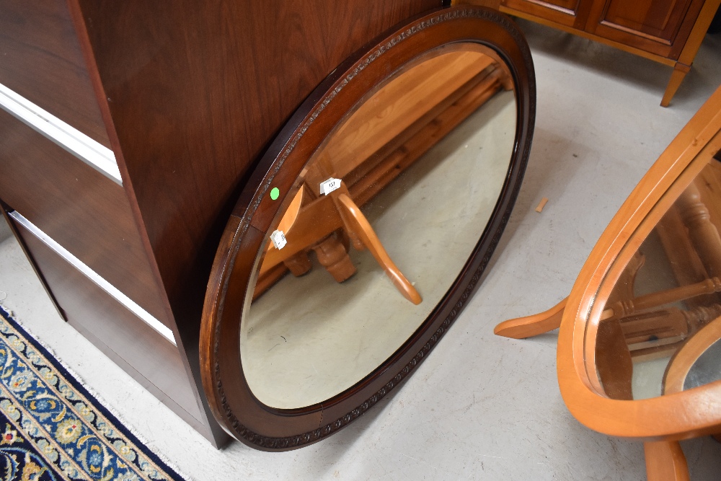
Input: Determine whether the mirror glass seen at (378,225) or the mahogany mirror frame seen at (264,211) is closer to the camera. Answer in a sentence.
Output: When the mirror glass seen at (378,225) and the mahogany mirror frame seen at (264,211) are compared by distance to the camera, the closer is the mahogany mirror frame.
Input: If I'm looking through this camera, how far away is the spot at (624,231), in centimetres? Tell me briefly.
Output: The spot at (624,231) sits 156.9 centimetres from the camera.
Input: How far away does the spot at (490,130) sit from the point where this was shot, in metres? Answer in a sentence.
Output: From where the picture was taken, the spot at (490,130) is about 1.765 metres away.
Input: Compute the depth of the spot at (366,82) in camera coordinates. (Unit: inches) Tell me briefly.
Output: The spot at (366,82) sits 55.3 inches from the camera.
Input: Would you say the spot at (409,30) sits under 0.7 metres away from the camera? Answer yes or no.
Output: no
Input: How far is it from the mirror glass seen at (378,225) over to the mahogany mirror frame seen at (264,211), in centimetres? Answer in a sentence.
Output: The actual distance between the mirror glass seen at (378,225) and the mahogany mirror frame seen at (264,211) is close to 31.4 centimetres.
